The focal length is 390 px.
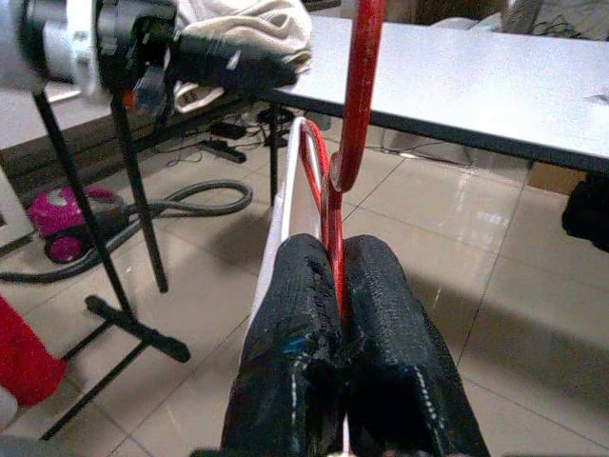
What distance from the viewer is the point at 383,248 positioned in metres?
0.084

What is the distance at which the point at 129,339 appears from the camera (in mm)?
1032

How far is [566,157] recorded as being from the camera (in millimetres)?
379

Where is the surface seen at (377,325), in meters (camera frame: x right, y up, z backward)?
(0.012, -0.016, -0.062)

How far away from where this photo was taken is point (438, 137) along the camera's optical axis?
0.444 metres

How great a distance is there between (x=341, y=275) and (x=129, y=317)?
107.7 centimetres

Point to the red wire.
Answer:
[336, 205]

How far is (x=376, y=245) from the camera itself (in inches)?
3.39

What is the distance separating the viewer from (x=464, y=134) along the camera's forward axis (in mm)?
424

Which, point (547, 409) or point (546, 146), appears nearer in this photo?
point (546, 146)

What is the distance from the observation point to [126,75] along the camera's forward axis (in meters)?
0.241

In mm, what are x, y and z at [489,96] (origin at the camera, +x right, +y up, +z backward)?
(251, 174, -513)

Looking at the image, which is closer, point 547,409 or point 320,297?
point 320,297

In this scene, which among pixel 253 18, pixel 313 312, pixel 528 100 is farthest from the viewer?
pixel 253 18

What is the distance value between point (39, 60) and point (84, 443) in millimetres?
886

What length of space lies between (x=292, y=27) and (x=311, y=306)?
0.699 m

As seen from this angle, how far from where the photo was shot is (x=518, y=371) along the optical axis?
3.063ft

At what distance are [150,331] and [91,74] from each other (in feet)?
2.967
